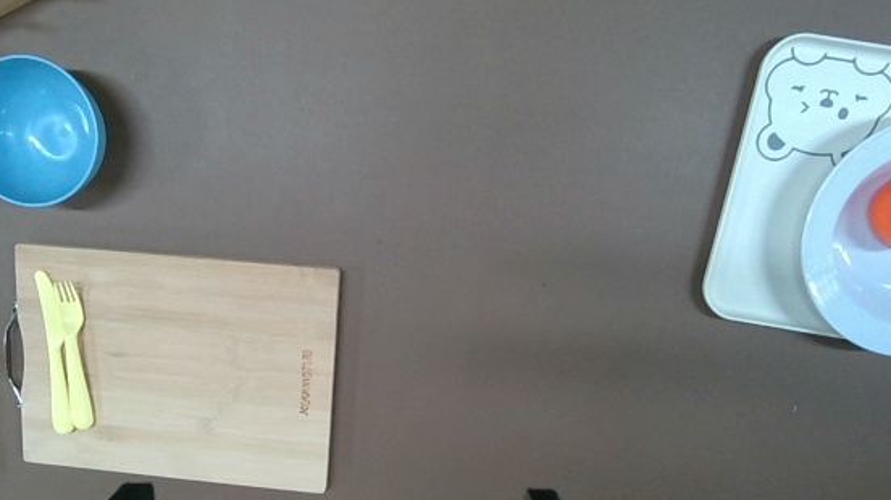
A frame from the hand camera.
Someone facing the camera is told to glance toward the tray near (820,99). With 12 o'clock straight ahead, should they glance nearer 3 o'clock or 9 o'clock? 9 o'clock
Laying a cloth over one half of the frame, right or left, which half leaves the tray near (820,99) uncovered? left
